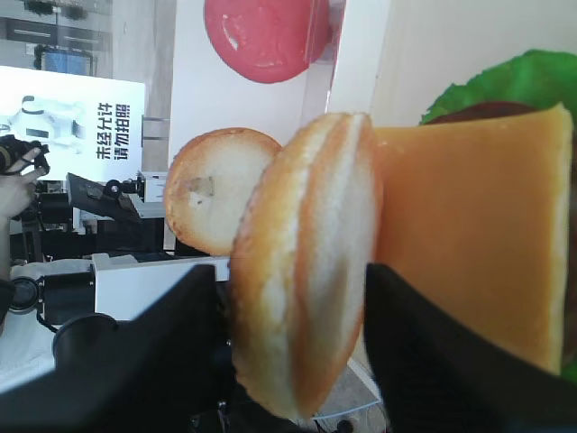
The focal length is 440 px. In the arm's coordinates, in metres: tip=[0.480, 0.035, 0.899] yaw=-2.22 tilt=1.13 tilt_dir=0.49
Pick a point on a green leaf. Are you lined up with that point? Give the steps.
Green leaf: pixel (537, 78)
Spot straight below the gripper: (441, 278)
Gap right in the picture ~ 0.014 m
Gap up in the picture ~ 0.068 m
Picture right, in the arm's axes = (cos(yaw), sin(yaw)) = (cos(-2.22), sin(-2.22)) = (-0.605, -0.797)
Picture up, in the arm's axes = (-sin(yaw), cos(yaw)) = (0.797, -0.605)
Move = gap right * picture right + gap up * picture up = 0.014 * (-0.605, -0.797) + 0.068 * (0.797, -0.605) = (0.046, -0.052) m
Goal = tip + move = (0.480, 0.035) + (0.046, -0.052) = (0.526, -0.017) m
Length of the move = sqrt(0.046**2 + (-0.052)**2) = 0.069 m
Lined up (within 0.02 m)? 0.069 >= 0.02, so no
